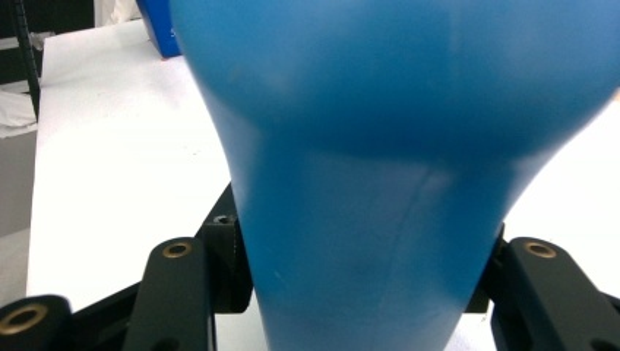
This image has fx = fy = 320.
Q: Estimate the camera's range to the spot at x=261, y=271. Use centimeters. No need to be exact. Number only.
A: 7
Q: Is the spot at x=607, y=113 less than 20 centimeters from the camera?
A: No
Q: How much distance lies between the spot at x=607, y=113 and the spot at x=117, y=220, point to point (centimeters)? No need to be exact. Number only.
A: 44
